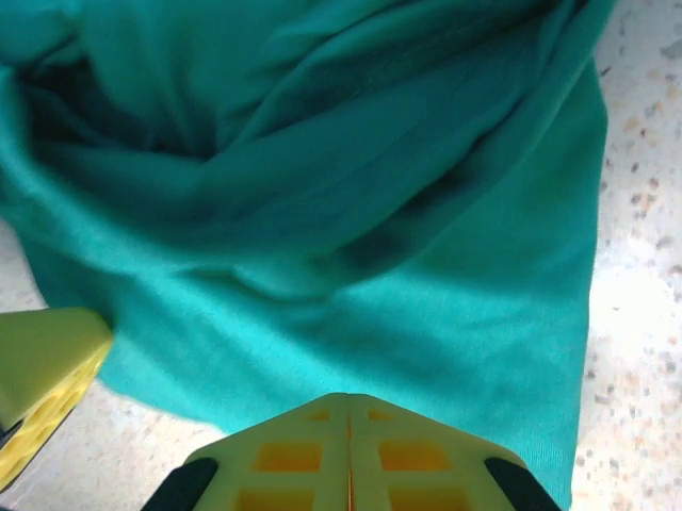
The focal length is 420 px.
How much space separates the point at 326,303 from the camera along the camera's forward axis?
0.418 feet

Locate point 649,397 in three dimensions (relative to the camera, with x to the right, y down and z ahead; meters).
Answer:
(0.090, 0.040, 0.121)

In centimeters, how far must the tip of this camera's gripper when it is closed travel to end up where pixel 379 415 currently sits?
1.6

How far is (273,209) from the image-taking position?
114 mm

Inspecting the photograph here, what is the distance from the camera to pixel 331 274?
0.12m

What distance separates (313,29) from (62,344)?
0.12 m

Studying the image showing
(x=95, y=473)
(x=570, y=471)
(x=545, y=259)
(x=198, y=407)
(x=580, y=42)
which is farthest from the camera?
(x=95, y=473)

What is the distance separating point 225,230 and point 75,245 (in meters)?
0.07

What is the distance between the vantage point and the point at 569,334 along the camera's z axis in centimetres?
11.0

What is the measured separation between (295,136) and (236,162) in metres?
0.02

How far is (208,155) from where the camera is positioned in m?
0.13

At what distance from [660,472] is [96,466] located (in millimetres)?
356

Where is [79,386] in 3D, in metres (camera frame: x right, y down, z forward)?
(-0.092, 0.044, 0.144)

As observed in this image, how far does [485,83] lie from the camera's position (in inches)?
3.63

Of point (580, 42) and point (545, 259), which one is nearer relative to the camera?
point (580, 42)

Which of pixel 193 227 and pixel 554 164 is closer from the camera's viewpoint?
pixel 554 164

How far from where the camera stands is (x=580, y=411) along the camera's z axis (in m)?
0.13

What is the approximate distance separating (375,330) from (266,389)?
47 millimetres

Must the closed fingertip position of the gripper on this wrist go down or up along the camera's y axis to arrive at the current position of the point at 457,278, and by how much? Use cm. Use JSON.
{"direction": "up", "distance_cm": 3.0}

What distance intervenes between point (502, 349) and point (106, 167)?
0.435ft

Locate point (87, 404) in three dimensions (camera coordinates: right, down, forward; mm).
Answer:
(-165, 94, 268)

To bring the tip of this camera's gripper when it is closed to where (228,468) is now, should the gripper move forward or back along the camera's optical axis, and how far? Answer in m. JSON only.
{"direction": "back", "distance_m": 0.033}

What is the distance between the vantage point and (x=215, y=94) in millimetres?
120

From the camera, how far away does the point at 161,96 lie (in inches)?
4.95

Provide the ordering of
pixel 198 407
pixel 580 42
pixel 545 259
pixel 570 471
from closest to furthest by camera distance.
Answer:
pixel 580 42 → pixel 545 259 → pixel 570 471 → pixel 198 407

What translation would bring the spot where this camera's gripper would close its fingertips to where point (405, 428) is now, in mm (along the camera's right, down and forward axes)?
(10, -5, -21)
